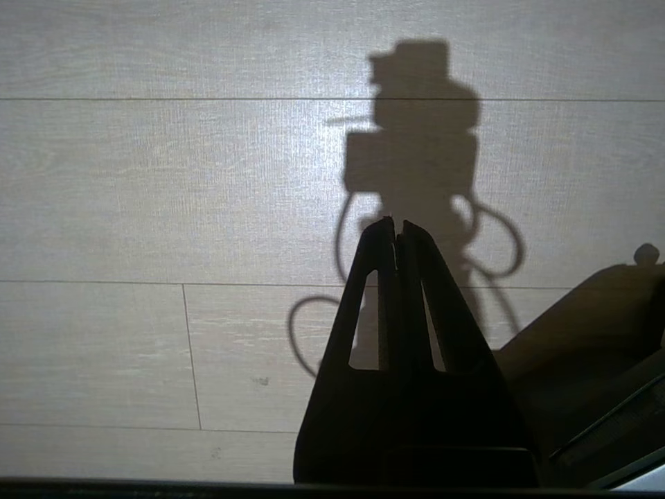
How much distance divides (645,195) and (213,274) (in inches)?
18.60

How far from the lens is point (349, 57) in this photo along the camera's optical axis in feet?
1.42

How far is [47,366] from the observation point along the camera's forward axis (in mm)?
572

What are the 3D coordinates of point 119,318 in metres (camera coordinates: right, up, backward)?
(-0.251, -0.081, -0.542)

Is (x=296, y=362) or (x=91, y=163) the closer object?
(x=91, y=163)

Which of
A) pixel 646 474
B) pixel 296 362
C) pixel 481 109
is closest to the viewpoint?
pixel 646 474

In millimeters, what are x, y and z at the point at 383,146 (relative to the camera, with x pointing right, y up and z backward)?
(52, 105, -456)

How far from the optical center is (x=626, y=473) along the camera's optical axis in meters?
0.27

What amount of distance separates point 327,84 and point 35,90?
0.976ft

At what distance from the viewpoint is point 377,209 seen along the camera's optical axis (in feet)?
1.56

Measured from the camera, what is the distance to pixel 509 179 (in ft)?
1.49

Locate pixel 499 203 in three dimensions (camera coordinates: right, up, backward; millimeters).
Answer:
(175, 49, -462)

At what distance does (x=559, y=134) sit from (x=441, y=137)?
4.63 inches

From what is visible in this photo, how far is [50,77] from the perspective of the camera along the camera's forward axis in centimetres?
46.4

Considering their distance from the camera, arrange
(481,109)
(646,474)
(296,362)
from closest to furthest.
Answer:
1. (646,474)
2. (481,109)
3. (296,362)

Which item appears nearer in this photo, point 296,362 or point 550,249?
point 550,249

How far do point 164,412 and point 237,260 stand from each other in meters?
0.24

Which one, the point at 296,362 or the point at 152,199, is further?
the point at 296,362

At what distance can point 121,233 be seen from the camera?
1.666 feet

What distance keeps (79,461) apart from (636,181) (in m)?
0.77

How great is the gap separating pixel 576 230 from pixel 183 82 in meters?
0.43

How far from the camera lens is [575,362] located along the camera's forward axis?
484 mm

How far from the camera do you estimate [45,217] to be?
1.674 ft
